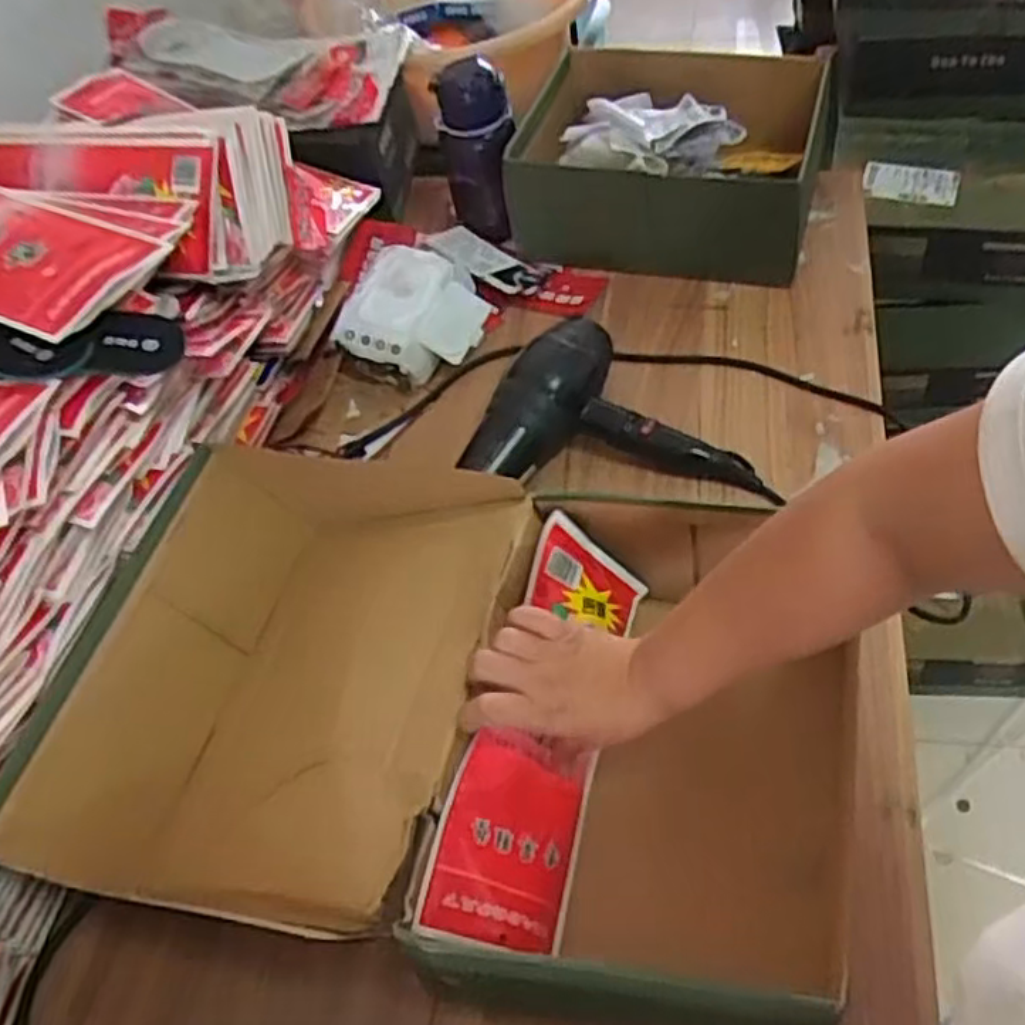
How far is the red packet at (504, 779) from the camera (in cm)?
63.6
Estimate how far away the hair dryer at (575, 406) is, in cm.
84.2
